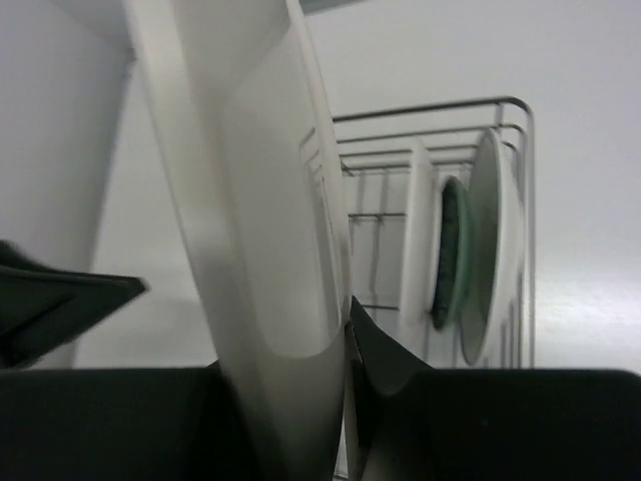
| true distance the spot at (117, 104) to the spot at (389, 238) | 0.60 m |
| farther object (the spot at (389, 238) | the spot at (117, 104)) | the spot at (117, 104) |
| distance from camera to the spot at (558, 324) | 0.39 m |
| closer to camera (the spot at (122, 28) vs the spot at (405, 167)) | the spot at (405, 167) |
| depth at the spot at (398, 270) | 0.47 m |
